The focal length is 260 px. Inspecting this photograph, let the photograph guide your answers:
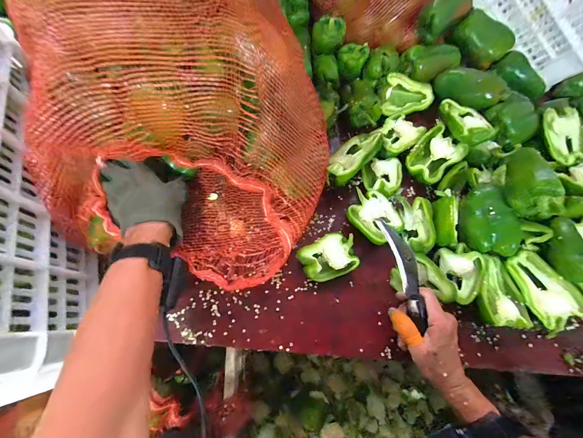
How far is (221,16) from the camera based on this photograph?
0.340 metres

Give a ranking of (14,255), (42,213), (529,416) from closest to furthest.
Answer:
1. (14,255)
2. (42,213)
3. (529,416)

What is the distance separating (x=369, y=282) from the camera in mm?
406

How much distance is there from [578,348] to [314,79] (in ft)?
2.061

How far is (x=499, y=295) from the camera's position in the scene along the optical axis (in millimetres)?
383

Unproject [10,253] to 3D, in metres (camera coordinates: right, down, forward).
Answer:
(-0.323, 0.039, 0.297)

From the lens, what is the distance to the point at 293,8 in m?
0.512

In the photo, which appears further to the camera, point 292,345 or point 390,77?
point 390,77

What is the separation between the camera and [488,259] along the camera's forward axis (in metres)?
0.407

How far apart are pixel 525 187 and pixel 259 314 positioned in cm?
42.5

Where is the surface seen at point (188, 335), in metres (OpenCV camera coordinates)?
(-0.154, 0.174, 0.385)

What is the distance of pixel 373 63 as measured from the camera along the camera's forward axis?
1.671 feet

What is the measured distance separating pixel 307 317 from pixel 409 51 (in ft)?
1.787

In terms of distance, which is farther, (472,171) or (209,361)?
(209,361)

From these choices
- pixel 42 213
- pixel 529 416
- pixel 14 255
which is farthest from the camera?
pixel 529 416

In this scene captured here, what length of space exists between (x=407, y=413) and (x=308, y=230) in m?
0.382

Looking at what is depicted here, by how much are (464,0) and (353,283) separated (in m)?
0.578

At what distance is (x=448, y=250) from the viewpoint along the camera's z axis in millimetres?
396

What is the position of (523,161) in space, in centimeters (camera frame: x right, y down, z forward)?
(31.8, -7.8, 35.4)

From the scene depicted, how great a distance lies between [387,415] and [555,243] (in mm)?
396

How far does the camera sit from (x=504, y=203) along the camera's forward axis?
0.389 meters

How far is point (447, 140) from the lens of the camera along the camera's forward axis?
1.539ft

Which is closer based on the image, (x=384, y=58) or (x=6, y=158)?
(x=6, y=158)
